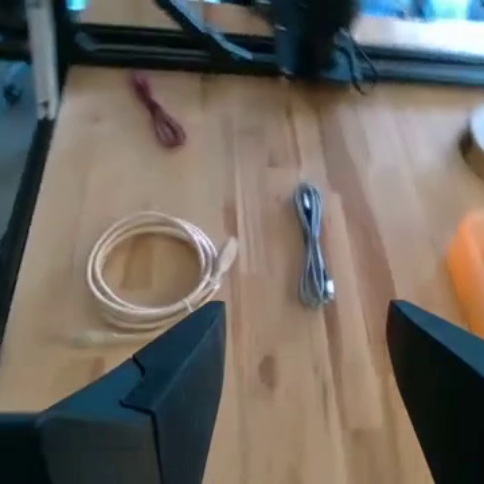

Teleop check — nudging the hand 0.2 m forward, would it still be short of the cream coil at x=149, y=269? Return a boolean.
true
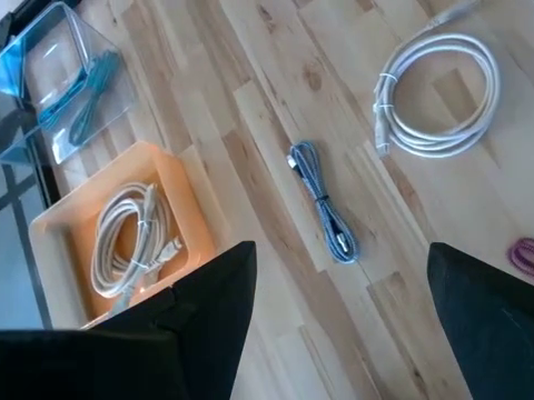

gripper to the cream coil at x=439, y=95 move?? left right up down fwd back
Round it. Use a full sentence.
Along the gripper's own axes, the cream coil at x=439, y=95 is offset from the fingertips by 0.14 m to the right, 0.03 m up and 0.34 m forward.
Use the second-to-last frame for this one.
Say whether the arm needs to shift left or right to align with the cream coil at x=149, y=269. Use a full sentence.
Relative to the end effector, the cream coil at x=149, y=269 falls on the left.
